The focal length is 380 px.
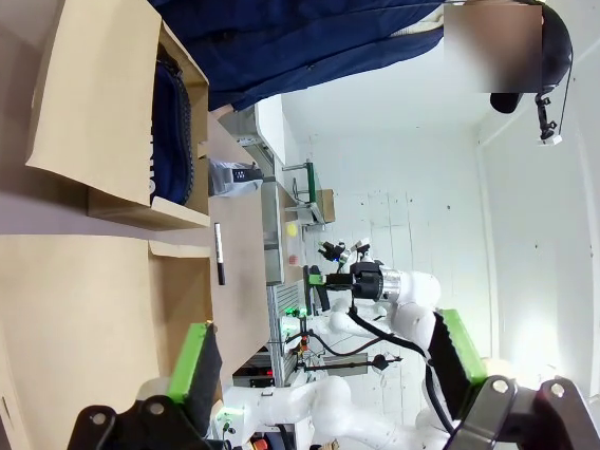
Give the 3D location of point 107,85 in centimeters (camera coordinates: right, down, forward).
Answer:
(-16.8, -12.2, 29.0)

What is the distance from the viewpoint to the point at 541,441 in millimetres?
76

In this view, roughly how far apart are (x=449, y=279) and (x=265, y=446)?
2.757m

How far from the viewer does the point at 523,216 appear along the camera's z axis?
8.707 ft

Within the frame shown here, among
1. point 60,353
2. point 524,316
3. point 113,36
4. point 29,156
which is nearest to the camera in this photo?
point 29,156

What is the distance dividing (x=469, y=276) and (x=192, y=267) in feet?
10.930

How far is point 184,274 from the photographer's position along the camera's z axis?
0.557 m

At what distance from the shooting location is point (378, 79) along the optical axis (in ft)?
9.220

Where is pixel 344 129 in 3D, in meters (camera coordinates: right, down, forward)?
(0.430, -0.920, 3.592)

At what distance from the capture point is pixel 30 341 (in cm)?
21.2

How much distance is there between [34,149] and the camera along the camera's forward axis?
18.6 centimetres

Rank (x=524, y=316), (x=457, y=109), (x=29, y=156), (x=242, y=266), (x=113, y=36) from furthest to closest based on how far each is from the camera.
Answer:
(x=457, y=109) → (x=524, y=316) → (x=242, y=266) → (x=113, y=36) → (x=29, y=156)

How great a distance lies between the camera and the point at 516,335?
275.2cm

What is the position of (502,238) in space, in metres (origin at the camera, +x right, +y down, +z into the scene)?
(1.788, 0.115, 3.068)

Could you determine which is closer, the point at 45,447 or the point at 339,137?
the point at 45,447

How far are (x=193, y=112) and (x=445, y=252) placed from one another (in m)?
3.265

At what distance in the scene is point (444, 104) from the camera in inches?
121.99

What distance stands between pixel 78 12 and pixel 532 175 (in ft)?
9.681

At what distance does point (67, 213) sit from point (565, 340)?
2685 mm

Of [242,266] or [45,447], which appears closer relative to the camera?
[45,447]

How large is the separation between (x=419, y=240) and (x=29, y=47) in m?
3.507

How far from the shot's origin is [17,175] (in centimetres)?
28.2

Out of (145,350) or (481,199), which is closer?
(145,350)
